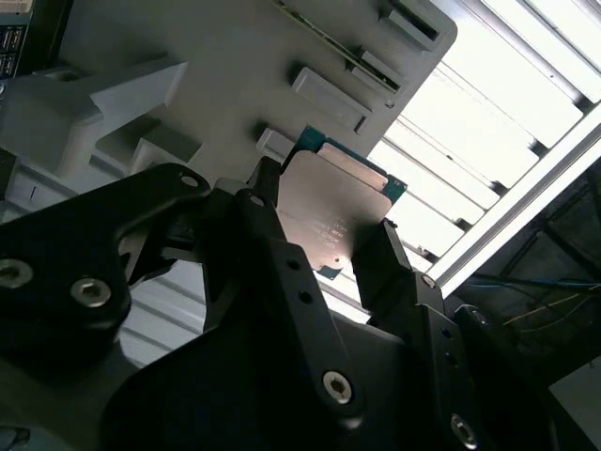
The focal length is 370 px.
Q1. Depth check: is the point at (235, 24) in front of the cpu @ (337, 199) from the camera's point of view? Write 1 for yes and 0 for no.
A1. 0

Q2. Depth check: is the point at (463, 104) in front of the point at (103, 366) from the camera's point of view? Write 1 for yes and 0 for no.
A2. 0

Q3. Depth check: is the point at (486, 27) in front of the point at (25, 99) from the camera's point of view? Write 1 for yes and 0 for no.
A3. 0

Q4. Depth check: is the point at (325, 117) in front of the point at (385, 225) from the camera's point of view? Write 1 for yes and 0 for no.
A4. 0

